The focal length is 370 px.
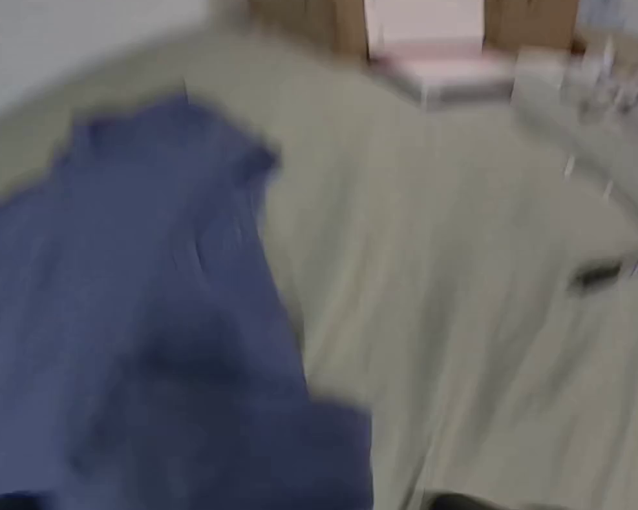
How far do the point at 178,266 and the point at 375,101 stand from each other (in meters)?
0.290

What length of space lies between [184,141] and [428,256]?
10.43 inches

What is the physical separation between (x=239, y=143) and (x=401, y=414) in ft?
0.927

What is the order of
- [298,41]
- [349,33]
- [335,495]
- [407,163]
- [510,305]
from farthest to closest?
[298,41] > [349,33] > [407,163] > [510,305] > [335,495]

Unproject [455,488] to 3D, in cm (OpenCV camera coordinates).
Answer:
(7.5, 11.0, 15.3)

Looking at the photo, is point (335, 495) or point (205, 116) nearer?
point (335, 495)

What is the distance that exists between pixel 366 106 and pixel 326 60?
168mm

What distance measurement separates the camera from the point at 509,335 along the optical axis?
8.19 inches

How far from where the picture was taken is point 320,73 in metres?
0.467

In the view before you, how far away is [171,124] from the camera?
15.11 inches

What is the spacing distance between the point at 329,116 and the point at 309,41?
28.9 centimetres

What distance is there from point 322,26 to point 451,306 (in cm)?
48.5

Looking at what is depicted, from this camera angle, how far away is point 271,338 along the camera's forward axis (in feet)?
0.678

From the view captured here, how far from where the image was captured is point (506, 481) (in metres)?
0.153

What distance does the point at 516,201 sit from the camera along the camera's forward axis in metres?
0.286

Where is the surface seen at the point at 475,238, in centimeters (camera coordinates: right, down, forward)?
(11.5, -1.6, 25.9)

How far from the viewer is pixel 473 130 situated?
0.358 meters

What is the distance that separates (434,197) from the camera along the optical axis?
288 millimetres

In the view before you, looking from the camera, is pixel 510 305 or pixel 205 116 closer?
pixel 510 305

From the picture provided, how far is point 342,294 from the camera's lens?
0.754 feet

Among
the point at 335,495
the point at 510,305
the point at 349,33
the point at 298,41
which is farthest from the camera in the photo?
the point at 298,41

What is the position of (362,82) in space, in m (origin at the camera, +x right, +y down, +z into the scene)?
(0.063, -0.216, 0.439)

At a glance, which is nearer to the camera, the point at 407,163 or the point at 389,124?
the point at 407,163
